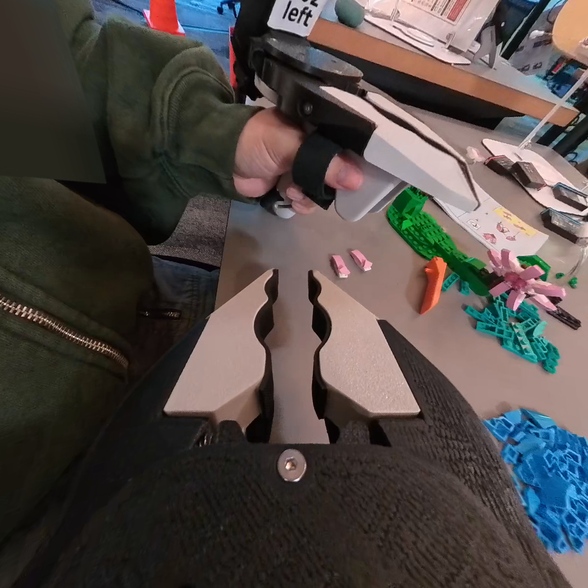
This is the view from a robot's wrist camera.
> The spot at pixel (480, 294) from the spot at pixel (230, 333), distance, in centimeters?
26.8cm
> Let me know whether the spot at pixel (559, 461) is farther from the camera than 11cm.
yes
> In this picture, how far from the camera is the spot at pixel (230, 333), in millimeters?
89mm
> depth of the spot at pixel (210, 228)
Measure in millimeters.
1123mm
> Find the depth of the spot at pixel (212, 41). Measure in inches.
92.2in
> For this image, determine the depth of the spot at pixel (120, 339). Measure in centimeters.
16.5cm
